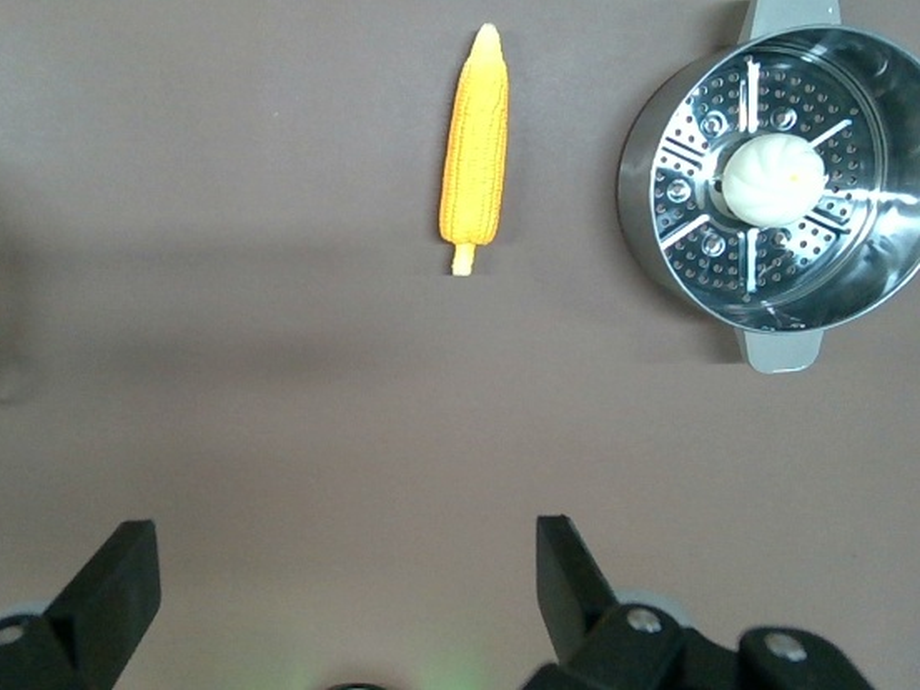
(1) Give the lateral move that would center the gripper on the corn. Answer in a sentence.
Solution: I need to move sideways to line up with the corn, and the move is 8.2cm right.
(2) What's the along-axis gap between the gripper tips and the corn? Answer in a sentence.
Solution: The forward distance from the fingertips along the gripper's pointing direction to the corn is 37.6cm.
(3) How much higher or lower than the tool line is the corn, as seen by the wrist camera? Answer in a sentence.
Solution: In the eye-in-hand camera, the up/down gap between the gripper's aim and the corn is 11.7cm up.
